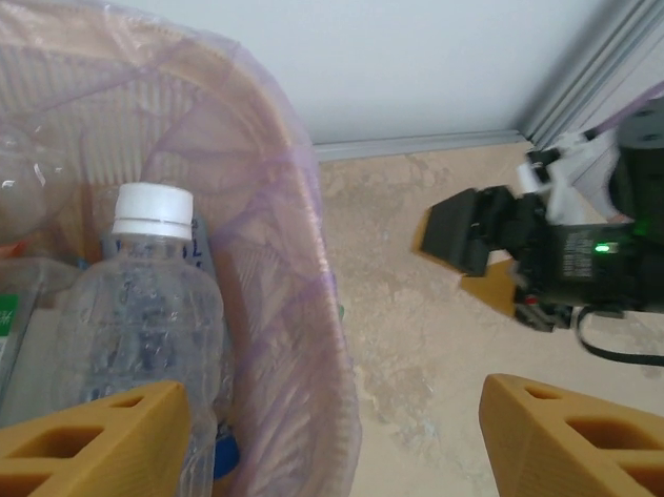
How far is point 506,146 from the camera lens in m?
0.834

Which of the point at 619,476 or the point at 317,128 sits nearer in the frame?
the point at 619,476

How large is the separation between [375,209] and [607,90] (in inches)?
22.19

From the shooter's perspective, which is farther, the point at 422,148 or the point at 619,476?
the point at 422,148

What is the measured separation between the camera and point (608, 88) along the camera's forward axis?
78.9cm

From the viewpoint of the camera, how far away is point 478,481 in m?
0.411

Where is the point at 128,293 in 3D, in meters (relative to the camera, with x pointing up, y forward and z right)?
(-0.017, 0.156, -0.078)

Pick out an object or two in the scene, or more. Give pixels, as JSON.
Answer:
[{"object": "clear white-capped bottle", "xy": [153, 301]}]

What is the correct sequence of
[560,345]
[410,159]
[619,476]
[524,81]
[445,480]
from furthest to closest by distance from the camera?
[524,81] → [410,159] → [560,345] → [445,480] → [619,476]

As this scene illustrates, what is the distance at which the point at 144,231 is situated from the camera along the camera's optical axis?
0.160 m

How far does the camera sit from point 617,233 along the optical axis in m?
0.245

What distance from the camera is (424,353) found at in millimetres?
483

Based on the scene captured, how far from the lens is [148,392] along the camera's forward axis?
3.28 inches

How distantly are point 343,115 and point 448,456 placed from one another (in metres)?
0.546

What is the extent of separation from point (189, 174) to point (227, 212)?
0.038m

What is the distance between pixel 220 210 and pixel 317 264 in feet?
0.312

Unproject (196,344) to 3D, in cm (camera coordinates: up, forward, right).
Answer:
(-3.8, 16.4, -5.5)

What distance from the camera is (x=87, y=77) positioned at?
197mm
